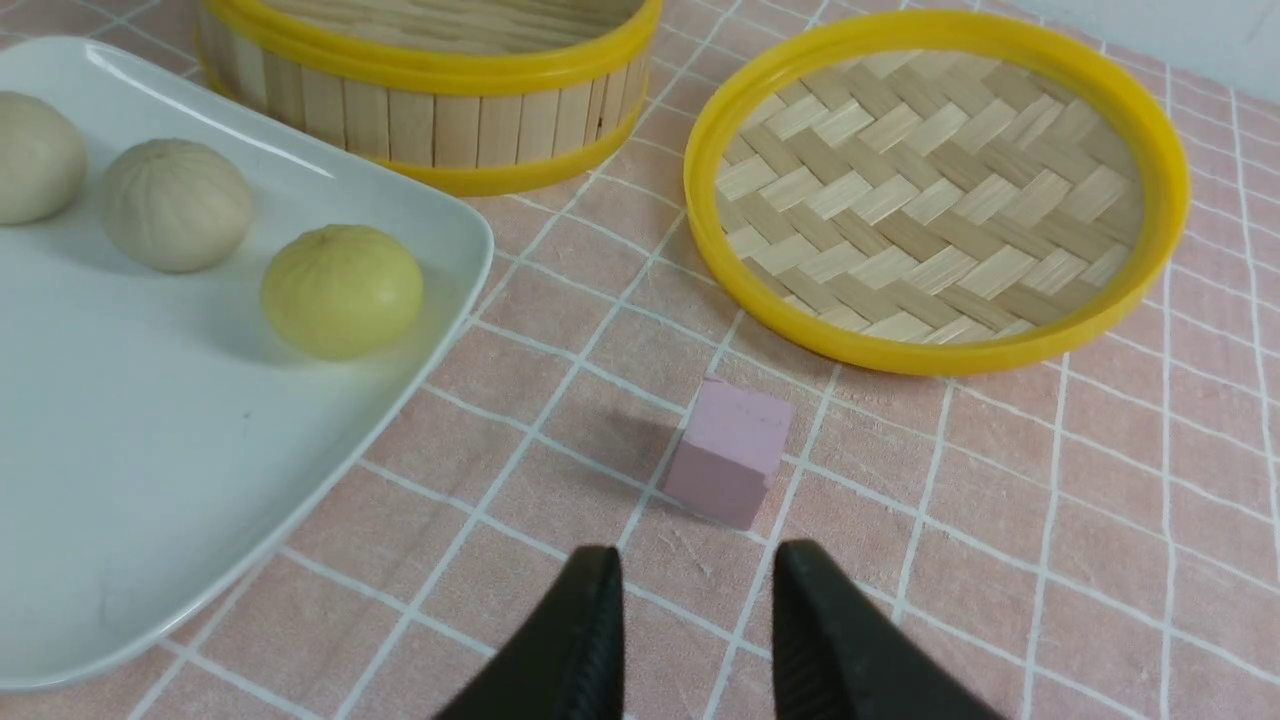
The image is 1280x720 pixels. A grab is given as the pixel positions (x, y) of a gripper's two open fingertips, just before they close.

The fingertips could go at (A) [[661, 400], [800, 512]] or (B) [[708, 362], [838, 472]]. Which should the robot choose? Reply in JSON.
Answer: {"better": "A", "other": "slips"}

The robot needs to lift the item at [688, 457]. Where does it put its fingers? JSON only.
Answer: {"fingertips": [[649, 437], [792, 492]]}

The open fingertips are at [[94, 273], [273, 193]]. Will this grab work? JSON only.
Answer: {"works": true}

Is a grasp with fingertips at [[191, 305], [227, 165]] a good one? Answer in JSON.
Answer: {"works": true}

